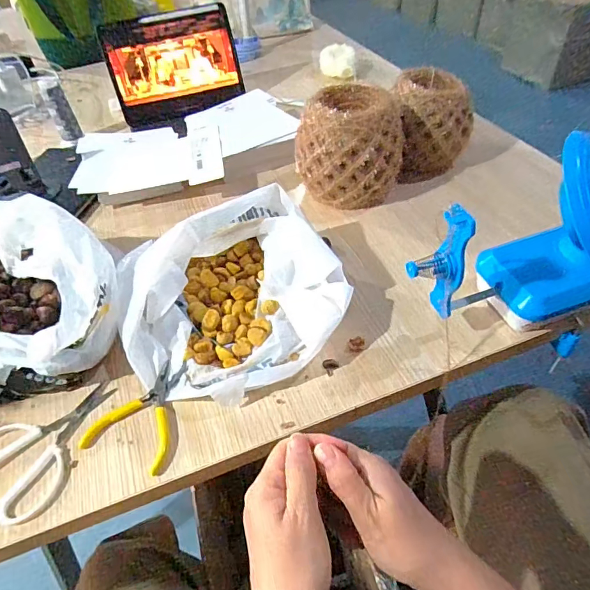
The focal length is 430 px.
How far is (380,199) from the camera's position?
641 mm

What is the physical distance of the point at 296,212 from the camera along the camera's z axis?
514 millimetres

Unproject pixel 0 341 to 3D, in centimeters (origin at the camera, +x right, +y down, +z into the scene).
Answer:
(-29.8, 4.7, 43.8)

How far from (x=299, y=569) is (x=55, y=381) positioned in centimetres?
31.6

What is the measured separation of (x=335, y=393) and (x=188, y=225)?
0.240 m

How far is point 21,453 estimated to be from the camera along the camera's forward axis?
0.417m

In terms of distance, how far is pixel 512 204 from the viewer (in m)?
0.619

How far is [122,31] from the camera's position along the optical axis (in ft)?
2.843

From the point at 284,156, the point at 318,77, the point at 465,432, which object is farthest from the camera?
the point at 318,77

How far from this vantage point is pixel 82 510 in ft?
1.250

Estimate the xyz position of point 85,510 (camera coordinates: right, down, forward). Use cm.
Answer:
(-18.4, 18.9, 38.1)

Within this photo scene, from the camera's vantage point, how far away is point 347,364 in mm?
458

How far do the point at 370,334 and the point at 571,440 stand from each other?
0.863 feet

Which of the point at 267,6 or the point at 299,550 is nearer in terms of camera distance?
the point at 299,550

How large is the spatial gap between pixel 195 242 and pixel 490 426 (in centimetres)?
43.6

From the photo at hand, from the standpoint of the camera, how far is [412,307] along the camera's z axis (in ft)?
1.666

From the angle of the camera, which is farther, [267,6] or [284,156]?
[267,6]

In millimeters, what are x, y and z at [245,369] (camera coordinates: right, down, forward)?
(-50, 76, 441)

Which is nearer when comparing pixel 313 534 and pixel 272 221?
pixel 313 534

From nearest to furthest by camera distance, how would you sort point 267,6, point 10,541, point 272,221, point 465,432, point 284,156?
1. point 10,541
2. point 272,221
3. point 465,432
4. point 284,156
5. point 267,6

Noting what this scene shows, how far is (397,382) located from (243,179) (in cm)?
45.4

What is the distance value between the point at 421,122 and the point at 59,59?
107.8 centimetres

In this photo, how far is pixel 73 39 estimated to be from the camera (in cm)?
117.4
